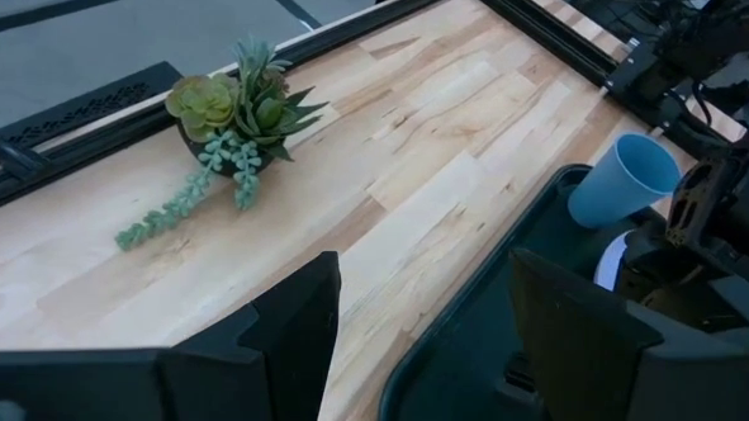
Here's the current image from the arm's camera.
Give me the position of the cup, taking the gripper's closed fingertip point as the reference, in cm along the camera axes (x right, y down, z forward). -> (25.3, -3.0, 31.6)
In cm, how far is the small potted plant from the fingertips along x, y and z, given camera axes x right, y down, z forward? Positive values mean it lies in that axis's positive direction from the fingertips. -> (-13.9, -9.2, 25.1)
